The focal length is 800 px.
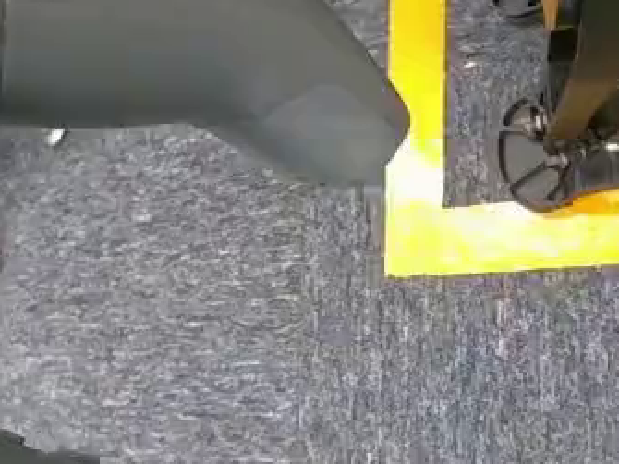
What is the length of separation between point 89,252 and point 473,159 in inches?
20.83

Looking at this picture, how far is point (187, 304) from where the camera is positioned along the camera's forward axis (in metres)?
0.919

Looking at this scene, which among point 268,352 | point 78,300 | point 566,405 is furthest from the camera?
point 78,300

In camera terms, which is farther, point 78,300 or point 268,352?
point 78,300

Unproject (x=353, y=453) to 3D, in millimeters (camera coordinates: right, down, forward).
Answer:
(43, 212, 748)

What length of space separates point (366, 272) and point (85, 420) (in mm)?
433

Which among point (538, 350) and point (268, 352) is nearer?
point (538, 350)

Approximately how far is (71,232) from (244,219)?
0.951 ft

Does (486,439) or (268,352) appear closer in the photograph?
(486,439)

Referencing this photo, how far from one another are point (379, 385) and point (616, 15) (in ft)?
1.457

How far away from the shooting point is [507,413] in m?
0.660

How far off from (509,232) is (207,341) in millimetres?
368

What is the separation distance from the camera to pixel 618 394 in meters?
0.604

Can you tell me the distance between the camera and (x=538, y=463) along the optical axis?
0.635 meters

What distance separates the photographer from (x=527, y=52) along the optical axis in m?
0.715

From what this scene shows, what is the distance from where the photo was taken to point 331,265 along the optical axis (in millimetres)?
806

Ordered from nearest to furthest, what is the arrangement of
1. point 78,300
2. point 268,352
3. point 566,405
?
point 566,405
point 268,352
point 78,300

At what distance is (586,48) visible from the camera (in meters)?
0.419

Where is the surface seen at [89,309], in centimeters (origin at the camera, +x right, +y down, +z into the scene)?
(-26.5, 9.8, 101.9)

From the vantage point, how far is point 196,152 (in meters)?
0.953

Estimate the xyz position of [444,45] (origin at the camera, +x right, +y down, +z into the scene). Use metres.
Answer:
(0.130, -0.175, 0.771)

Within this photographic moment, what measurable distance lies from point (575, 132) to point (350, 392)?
334mm

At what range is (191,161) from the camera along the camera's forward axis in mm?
956
